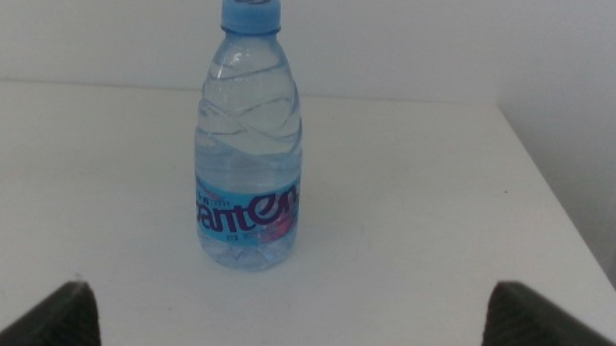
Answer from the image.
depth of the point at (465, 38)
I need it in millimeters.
619 mm
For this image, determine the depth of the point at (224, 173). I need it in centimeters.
35.4 cm
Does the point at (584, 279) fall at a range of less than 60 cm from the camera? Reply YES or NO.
YES
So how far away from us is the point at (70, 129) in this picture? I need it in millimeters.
536 mm
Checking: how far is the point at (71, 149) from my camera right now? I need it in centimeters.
50.6 cm
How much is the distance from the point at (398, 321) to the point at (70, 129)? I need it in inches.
13.1 in
